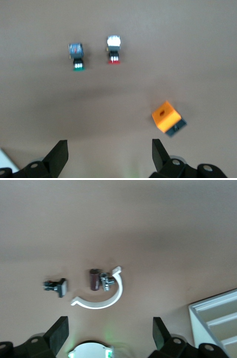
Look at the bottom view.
Question: fingertips to the white clip @ (97, 305), forward component along the tool axis only? Use a full sentence.
Answer: The remaining forward travel before the fingers are even with the white clip @ (97, 305) is 31.1 centimetres.

Question: From the wrist camera, does the white clip @ (97, 305) show up left or right of the gripper? Use a full sentence.
Answer: In this image, the white clip @ (97, 305) sits on the gripper's left.

